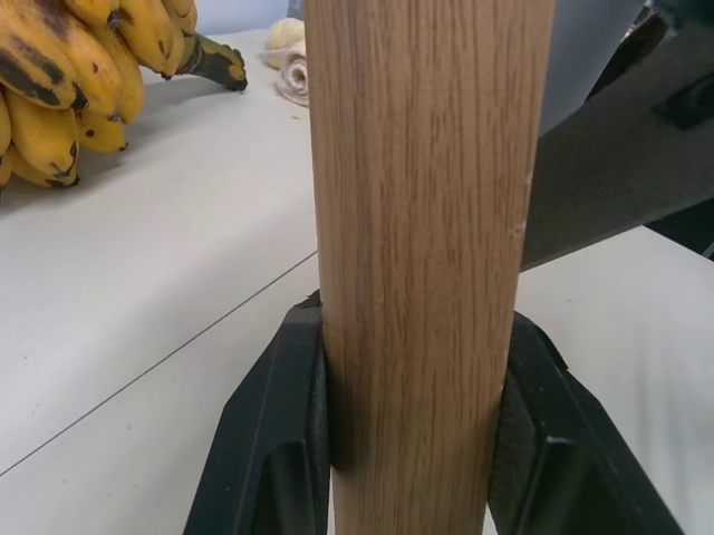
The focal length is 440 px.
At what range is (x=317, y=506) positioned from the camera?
0.212ft

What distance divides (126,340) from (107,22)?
0.635 feet

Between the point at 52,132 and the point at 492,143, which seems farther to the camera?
the point at 52,132

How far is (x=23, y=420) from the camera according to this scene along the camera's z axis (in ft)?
0.667

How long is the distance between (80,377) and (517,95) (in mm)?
246

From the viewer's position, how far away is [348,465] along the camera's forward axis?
3.05 inches

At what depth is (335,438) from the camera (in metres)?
0.078

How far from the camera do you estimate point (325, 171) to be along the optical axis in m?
0.068

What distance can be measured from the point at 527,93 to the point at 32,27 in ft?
0.919

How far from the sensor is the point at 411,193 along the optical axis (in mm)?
62

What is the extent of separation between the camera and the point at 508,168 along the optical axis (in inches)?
2.50

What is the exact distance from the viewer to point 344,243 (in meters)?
0.067

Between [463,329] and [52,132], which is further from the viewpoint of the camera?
[52,132]

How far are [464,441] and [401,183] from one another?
4.3 cm

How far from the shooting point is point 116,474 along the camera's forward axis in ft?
0.651

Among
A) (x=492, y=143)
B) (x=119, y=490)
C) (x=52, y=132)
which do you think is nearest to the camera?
(x=492, y=143)

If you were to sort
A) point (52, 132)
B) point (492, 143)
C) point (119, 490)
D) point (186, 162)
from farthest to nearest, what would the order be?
point (186, 162)
point (52, 132)
point (119, 490)
point (492, 143)

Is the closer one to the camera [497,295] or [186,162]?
[497,295]

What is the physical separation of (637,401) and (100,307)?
37.4cm

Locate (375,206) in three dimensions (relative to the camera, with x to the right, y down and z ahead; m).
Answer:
(0.003, -0.009, 0.063)

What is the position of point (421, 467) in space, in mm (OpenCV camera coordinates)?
(11, 33, 74)

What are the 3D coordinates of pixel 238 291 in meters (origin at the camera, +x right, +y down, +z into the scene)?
(-0.079, 0.015, 0.295)
